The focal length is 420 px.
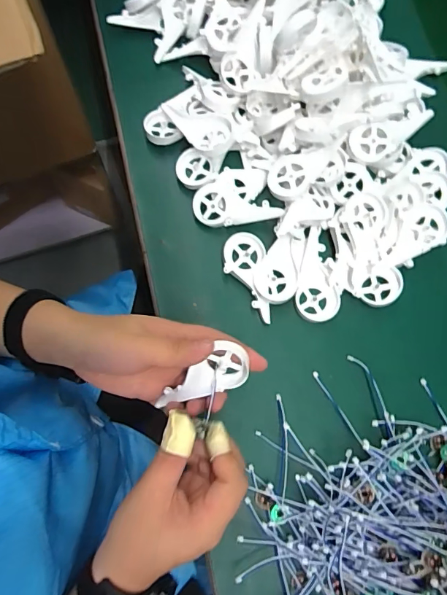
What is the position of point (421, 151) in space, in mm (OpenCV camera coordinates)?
(212, -156, 471)

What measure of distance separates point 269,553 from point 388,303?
0.267 meters

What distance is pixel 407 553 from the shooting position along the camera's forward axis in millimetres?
348

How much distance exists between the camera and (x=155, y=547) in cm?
27.4

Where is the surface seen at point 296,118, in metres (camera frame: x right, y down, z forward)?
(0.075, -0.185, 0.453)

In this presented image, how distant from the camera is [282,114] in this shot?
0.453m

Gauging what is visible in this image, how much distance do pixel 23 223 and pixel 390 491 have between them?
3.707ft

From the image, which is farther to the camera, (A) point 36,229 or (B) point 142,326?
(A) point 36,229

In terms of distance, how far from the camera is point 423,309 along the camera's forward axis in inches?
17.42

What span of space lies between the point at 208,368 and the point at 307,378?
4.89 inches

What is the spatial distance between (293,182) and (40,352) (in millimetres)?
293

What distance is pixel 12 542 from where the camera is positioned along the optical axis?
0.843 ft

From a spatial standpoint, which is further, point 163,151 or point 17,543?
point 163,151

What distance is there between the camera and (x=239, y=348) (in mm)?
325

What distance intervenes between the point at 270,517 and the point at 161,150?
404 mm

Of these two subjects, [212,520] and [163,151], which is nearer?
[212,520]

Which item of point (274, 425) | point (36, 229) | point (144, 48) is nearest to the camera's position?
point (274, 425)

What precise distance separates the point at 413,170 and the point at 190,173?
0.800 ft

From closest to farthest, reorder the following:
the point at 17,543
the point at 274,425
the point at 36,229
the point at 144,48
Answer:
the point at 17,543
the point at 274,425
the point at 144,48
the point at 36,229

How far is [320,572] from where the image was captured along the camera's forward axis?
1.143 ft

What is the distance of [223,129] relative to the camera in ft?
1.520

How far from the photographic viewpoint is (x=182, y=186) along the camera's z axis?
0.476m

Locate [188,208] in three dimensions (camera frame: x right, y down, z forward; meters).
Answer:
(-0.040, -0.099, 0.476)
